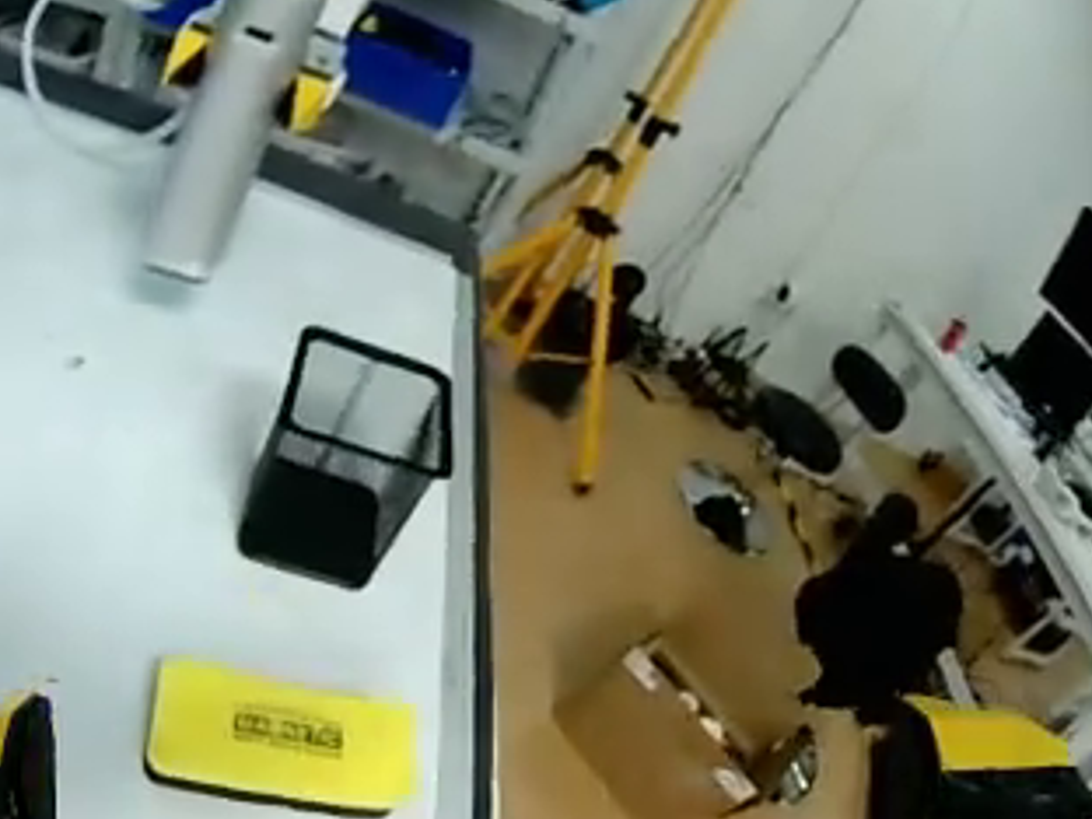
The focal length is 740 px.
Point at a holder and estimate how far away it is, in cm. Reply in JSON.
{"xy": [351, 453], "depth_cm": 30.6}
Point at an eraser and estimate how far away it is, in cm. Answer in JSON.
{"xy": [281, 736], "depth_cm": 26.3}
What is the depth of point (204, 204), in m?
0.38
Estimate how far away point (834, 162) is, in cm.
242.9
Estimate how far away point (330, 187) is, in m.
0.71
